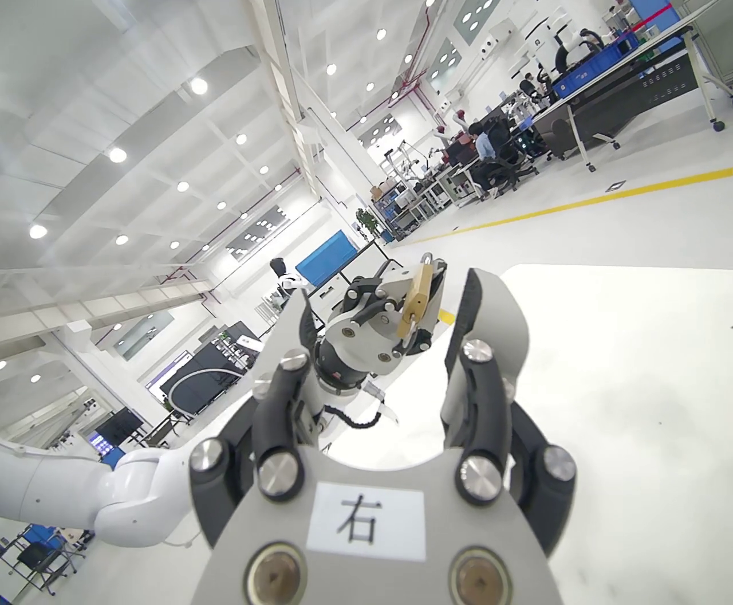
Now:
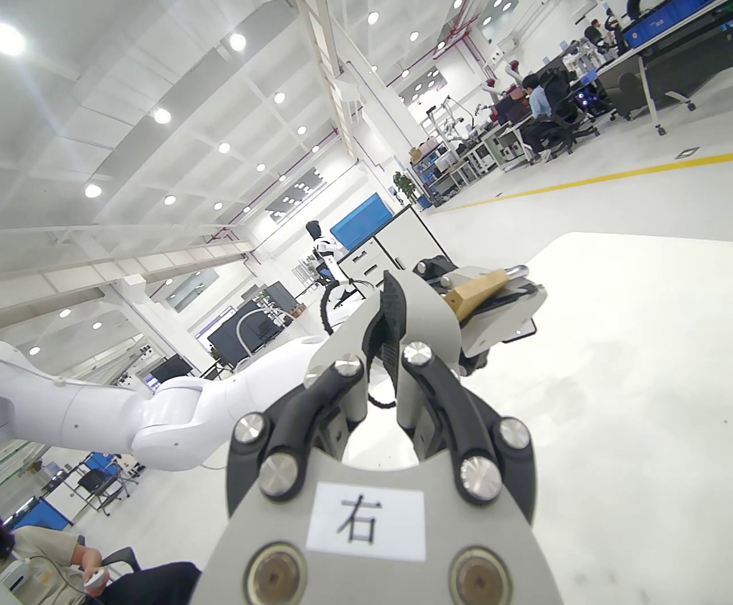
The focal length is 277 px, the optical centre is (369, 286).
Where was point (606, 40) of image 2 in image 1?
[539, 91]
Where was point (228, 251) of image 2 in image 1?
[184, 291]
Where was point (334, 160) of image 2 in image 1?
[297, 198]
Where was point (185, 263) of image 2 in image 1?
[137, 306]
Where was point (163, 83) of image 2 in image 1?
[120, 123]
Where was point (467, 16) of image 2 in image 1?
[417, 70]
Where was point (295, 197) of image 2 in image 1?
[257, 235]
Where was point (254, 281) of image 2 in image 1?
[213, 322]
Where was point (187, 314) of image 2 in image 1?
[137, 361]
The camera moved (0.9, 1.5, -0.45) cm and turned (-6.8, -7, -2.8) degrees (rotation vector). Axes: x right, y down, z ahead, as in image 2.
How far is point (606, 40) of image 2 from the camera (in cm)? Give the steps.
In image 1: (539, 91)
Lens distortion: too large to triangulate
Depth by eye ≈ 323.9 cm
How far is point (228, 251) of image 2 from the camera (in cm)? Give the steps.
In image 1: (184, 291)
Lens distortion: small
With the camera's turn undone = (184, 291) rotated by (6.8, 7, 2.8) degrees = (229, 251)
Shift in x = 229 - 228 = 1 px, too small to triangulate
Depth by eye ≈ 685.4 cm
